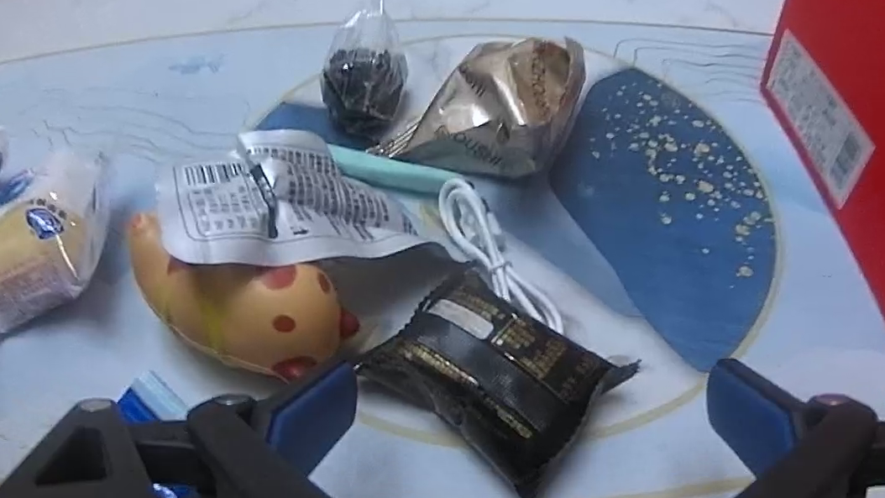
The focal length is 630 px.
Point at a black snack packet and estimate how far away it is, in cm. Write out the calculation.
Location: (495, 374)
Opposite edges: (418, 307), (579, 432)
Apparent span = sqrt((579 - 418)**2 + (432 - 307)**2) = 204 px
Actual span ~ 6.0 cm
Depth = focal length * actual span / apparent span = 630 * 6.0 / 204 = 18.5 cm
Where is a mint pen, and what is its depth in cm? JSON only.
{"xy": [395, 168], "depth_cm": 25.1}
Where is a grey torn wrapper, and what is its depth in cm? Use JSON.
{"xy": [281, 206], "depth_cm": 17.7}
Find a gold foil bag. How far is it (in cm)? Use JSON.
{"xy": [508, 109], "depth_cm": 23.4}
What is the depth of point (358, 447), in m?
0.178
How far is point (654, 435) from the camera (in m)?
0.190
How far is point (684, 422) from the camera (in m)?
0.194
